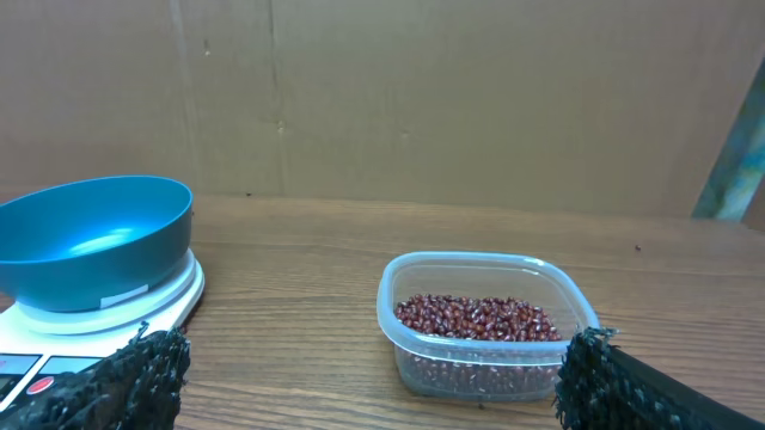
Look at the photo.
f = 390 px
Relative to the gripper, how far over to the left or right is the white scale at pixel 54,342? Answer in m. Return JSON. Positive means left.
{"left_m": 0.260}
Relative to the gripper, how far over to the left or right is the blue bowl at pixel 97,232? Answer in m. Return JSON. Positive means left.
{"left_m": 0.297}
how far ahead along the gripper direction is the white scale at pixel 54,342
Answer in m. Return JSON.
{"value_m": 0.163}
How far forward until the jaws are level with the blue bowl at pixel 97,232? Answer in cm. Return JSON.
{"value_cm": 28.4}
